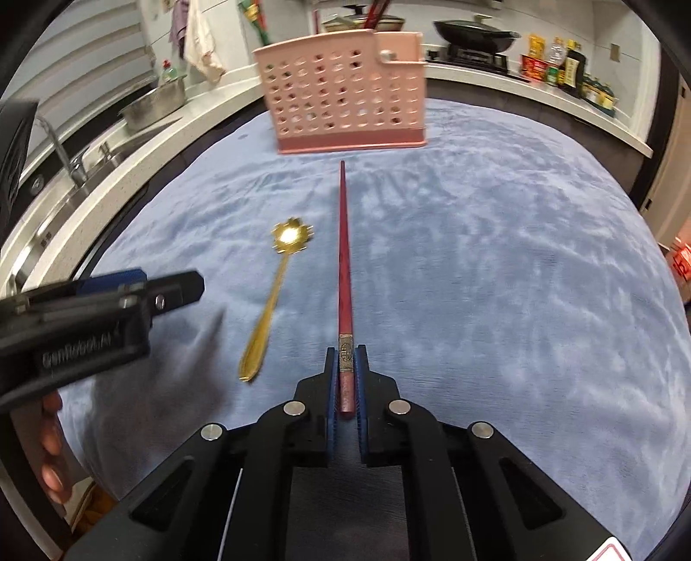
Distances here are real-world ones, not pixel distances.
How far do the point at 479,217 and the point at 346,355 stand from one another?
0.150m

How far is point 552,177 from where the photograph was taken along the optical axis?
8.49 inches

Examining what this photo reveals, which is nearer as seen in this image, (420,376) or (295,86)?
(420,376)

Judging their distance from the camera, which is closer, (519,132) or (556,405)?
(556,405)

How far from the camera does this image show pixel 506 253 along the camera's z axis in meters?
0.165

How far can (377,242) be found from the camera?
0.185m

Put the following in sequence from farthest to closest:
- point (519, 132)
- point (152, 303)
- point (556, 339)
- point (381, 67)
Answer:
point (519, 132) > point (381, 67) > point (556, 339) > point (152, 303)

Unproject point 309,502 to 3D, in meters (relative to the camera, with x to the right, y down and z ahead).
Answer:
(-0.018, 0.098, 0.094)

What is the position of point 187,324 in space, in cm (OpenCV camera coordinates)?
(-11.1, 2.4, 16.1)

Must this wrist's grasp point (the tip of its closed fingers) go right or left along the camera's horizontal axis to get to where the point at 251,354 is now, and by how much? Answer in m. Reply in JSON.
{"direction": "left", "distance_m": 0.056}

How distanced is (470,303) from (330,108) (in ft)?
0.819

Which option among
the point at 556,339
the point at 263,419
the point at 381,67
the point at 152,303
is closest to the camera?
the point at 263,419

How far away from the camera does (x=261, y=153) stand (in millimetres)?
311

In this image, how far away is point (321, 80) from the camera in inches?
8.74

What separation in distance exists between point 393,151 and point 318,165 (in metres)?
0.083

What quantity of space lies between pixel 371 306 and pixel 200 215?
0.658 feet

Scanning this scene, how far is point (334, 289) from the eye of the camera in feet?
0.543

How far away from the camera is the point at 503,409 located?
0.351ft

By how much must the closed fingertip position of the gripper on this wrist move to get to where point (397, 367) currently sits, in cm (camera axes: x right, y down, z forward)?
(2.4, 0.3, 0.2)

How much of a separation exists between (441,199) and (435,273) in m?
0.081

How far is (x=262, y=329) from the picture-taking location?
153 mm

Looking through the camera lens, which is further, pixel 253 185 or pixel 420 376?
pixel 253 185

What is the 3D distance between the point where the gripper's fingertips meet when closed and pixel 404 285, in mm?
61

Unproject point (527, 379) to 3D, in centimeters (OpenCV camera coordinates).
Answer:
(9.6, 4.8, 11.3)

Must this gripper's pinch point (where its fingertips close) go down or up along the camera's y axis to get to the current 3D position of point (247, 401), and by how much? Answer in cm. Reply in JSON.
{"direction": "down", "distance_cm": 2.4}

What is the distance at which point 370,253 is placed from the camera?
0.588 feet

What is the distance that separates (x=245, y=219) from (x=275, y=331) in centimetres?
12.0
